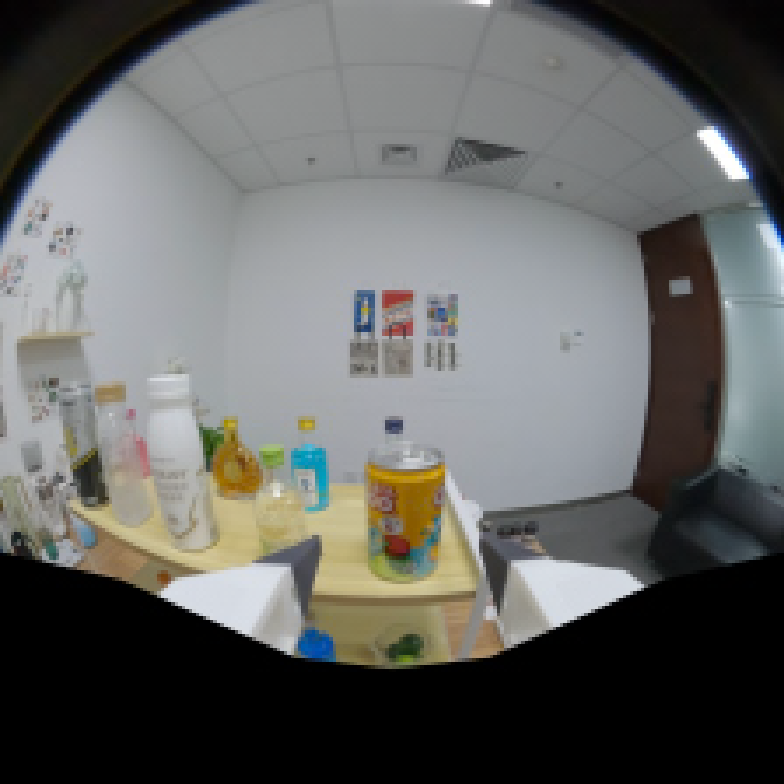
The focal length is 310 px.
If I exchange the positions of the blue bottle cap at [393, 425] and the tall white bottle at [176, 463], which way does the tall white bottle at [176, 463] travel in this photo, left or right?
Answer: right
To crop away whatever lies beyond the amber bottle at [232, 460], on the side opposite the blue bottle cap at [393, 425], which edge of the image would you trim, right or left?
Answer: left
A puck slides from the amber bottle at [232, 460] horizontally toward the right border of the image. Will it go over the image's central vertical line?
Answer: yes
